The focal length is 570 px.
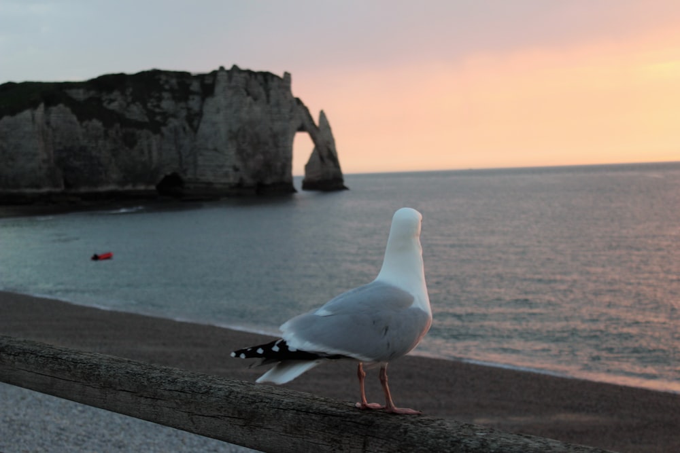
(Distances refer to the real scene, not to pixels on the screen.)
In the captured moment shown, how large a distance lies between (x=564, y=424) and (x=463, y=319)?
284 inches

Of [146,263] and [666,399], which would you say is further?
[146,263]

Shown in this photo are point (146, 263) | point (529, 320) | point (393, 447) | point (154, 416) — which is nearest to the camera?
point (393, 447)

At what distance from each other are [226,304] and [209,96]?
52.1 metres

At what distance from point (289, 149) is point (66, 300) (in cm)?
5046

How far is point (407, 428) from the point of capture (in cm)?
163

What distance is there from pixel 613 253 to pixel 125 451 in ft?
90.3

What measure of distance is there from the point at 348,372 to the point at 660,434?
444 centimetres

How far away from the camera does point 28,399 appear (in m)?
5.80

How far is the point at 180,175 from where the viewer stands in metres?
65.7

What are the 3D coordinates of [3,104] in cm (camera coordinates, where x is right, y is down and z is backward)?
(-3383, -1222, -5762)

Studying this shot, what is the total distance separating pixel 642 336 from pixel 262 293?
36.5ft

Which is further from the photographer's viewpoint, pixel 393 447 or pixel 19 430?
pixel 19 430

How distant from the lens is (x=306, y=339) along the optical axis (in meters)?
1.81

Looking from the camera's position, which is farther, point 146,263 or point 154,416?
point 146,263

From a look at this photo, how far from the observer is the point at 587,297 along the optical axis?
17.7 metres

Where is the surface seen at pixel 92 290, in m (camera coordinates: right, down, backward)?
(-8.41, 2.17, -19.47)

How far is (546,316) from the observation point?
15.1 metres

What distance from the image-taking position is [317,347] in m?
1.79

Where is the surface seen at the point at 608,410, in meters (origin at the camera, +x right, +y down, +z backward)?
(3.81, 2.61, -8.14)

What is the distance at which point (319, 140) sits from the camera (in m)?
72.8

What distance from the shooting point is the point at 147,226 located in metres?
42.6

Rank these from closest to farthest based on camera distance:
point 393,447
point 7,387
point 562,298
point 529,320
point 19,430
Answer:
point 393,447 → point 19,430 → point 7,387 → point 529,320 → point 562,298
